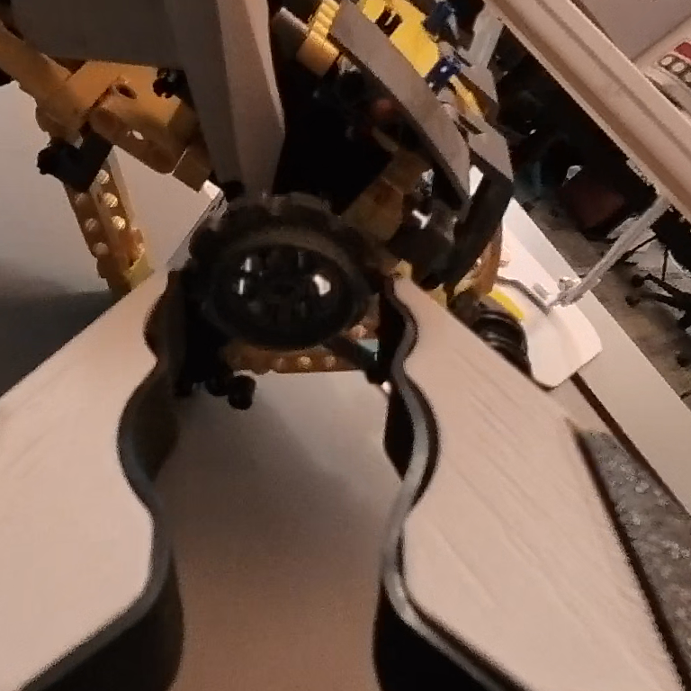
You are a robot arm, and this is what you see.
Let me know the depth of the vehicle near 103,102. Answer in a sentence. -> The z-distance from the camera to the vehicle near 103,102 is 16.8 cm.
Find the distance between the wheel near 276,289 and the camera. Answer in a sentence. -> The estimated depth of the wheel near 276,289 from the camera is 14.0 cm.
Estimate the depth separation of the spot at pixel 566,345 relative to the spot at pixel 284,67. Answer in a sentence. -> The distance from the camera to the spot at pixel 566,345 minus the distance to the spot at pixel 284,67 comes out to 31.8 cm.
